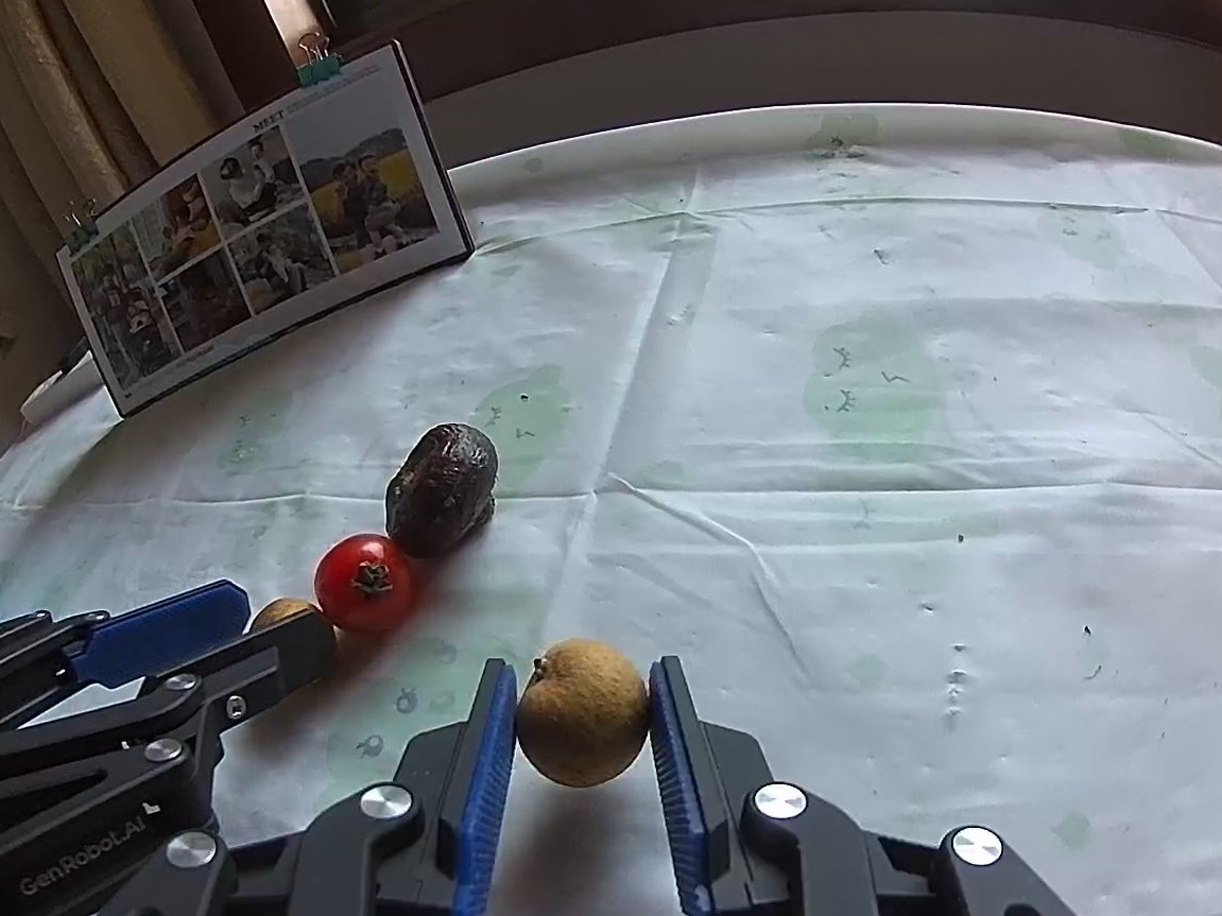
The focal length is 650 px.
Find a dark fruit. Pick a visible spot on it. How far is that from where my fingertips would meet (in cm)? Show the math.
Where the fingertips would meet: at (588, 690), depth ≈ 12.9 cm
Dark fruit: at (443, 488), depth ≈ 17.6 cm
Ahead = object depth − fingertip depth = 17.6 − 12.9 = 4.7 cm
Right of the fingertips ≈ -3.9 cm
Down from the fingertips ≈ -4.2 cm
Straight-line distance = √(ahead² + right² + down²) = √(4.7² + (-3.9)² + (-4.2)²) = 7.4 cm
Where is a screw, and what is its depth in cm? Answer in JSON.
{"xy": [779, 800], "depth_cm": 7.5}
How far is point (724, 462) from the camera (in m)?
0.184
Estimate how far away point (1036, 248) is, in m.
0.211
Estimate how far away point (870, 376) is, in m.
0.190
